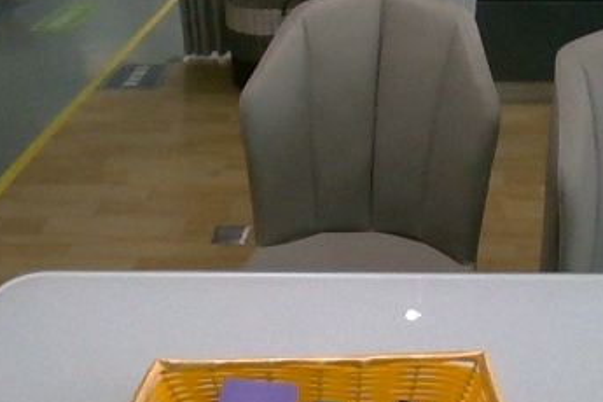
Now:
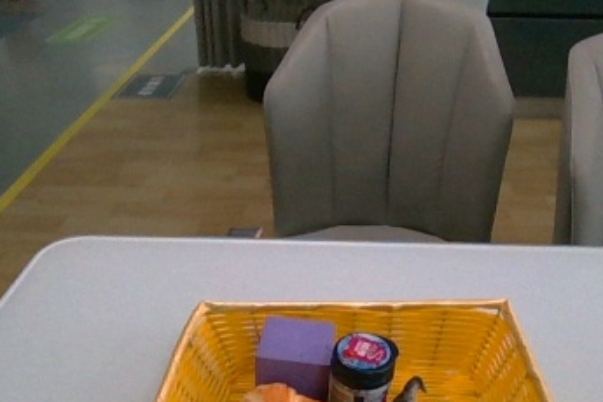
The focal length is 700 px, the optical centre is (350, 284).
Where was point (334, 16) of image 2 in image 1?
[312, 17]
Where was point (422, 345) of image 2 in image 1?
[393, 401]
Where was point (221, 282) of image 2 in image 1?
[186, 321]
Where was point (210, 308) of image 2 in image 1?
[166, 367]
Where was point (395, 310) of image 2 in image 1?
[364, 365]
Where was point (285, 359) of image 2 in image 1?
out of view
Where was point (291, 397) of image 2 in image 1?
out of view
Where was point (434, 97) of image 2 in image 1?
[415, 103]
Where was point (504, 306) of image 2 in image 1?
[480, 359]
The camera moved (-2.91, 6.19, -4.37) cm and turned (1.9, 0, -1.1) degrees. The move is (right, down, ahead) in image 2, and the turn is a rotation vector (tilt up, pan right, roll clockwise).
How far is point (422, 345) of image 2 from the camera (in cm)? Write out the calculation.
Same point in image 1: (393, 401)
Lens distortion: small
Corrected for the turn = (393, 401) rotated by (-1.9, 0, 1.1) degrees = (391, 426)
Shift in y = 426 - 345 = 81 px
Pixels from centre = 426 - 284 = 142 px
Depth = (focal length · move down - pixels from centre · move ahead) / shift = (700 · 6.19 - 142 · (-4.37)) / 81 = (4333 - (-620.54)) / 81 = 4953.54 / 81 = 61.2 cm
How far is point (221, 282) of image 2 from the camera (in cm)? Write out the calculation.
Same point in image 1: (186, 321)
Lens distortion: small
Corrected for the turn = (186, 321) rotated by (-1.9, 0, 1.1) degrees = (185, 341)
Shift in y = 341 - 282 = 59 px
Pixels from centre = 341 - 284 = 57 px
Depth = (focal length · move down - pixels from centre · move ahead) / shift = (700 · 6.19 - 57 · (-4.37)) / 59 = (4333 - (-249.09)) / 59 = 4582.09 / 59 = 77.7 cm
